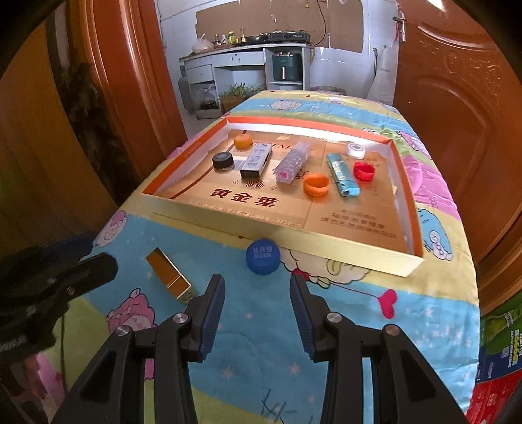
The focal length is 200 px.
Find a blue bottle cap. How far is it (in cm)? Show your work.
Position in the image: (263, 255)
Endpoints: (260, 239), (266, 274)
Apparent span = √((266 - 260)² + (274 - 239)²) = 36 px
Real span ≈ 3.1 cm
Distance from the camera = focal length · real span / apparent span = 200 · 3.1 / 36 = 17.2 cm
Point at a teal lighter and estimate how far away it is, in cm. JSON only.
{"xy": [348, 189], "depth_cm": 20.6}
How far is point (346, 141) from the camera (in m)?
0.29
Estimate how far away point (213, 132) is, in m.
0.31
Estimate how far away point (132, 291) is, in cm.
16.6
